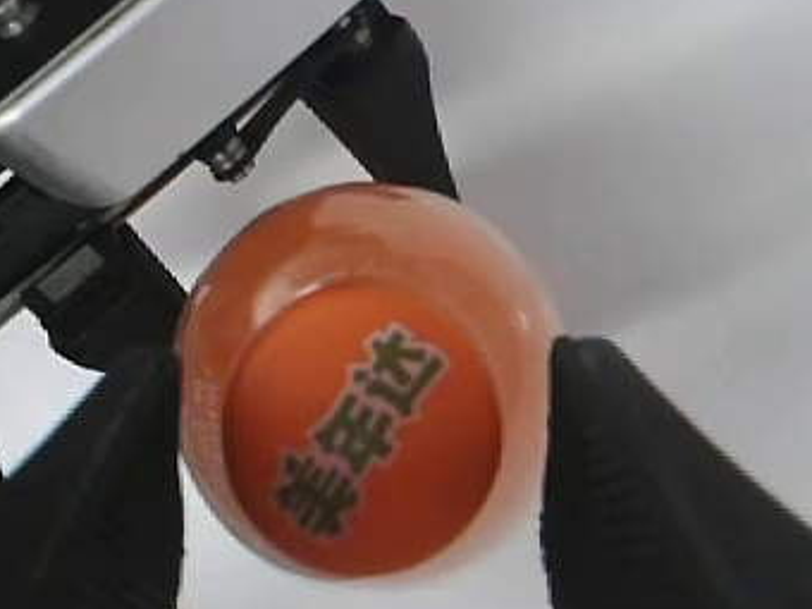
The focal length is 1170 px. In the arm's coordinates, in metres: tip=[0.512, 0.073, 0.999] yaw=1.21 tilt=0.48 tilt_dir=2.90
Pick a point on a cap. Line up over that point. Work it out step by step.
Cap: pixel (361, 423)
Where the gripper would land: (367, 434)
Error right in the image ≈ 0.000 m
Error up in the image ≈ 0.002 m
Image right, in the arm's axes = (cos(yaw), sin(yaw)) = (cos(1.21), sin(1.21)) = (0.353, 0.936)
Image up, in the arm's axes = (-sin(yaw), cos(yaw)) = (-0.936, 0.353)
Move = error right · image right + error up · image up = 0.000 · (0.353, 0.936) + 0.002 · (-0.936, 0.353) = (-0.002, 0.001) m
New position = tip + move = (0.512, 0.073) + (-0.002, 0.001) = (0.510, 0.074) m
Distance to move = √((-0.002)² + 0.001²) = 0.002 m
Lined up before the move (within 0.02 m)? 0.002 < 0.02, so yes
